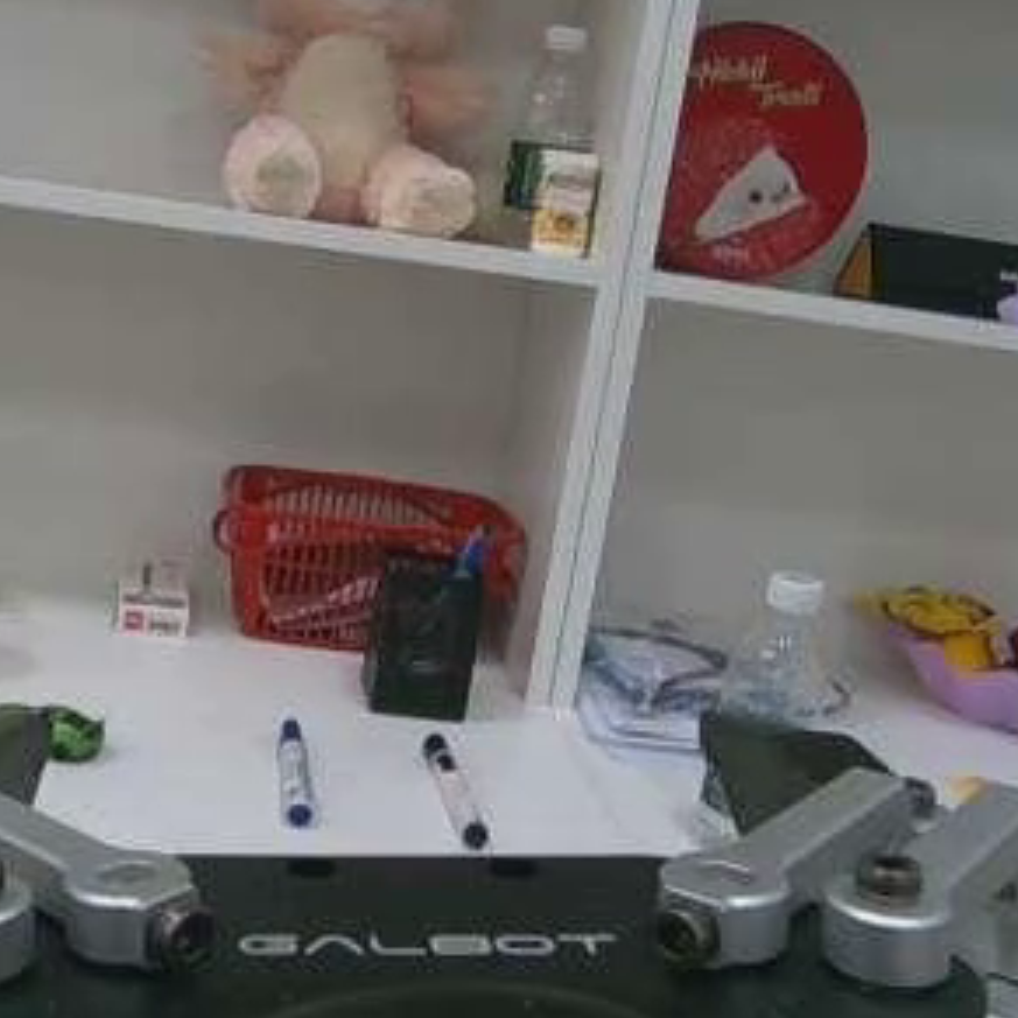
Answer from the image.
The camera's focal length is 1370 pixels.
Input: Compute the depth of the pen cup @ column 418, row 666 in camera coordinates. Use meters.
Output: The pen cup @ column 418, row 666 sits about 1.000 m away.
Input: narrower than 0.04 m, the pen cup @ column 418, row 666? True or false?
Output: False.
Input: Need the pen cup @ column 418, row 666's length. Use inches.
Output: around 4.6 in
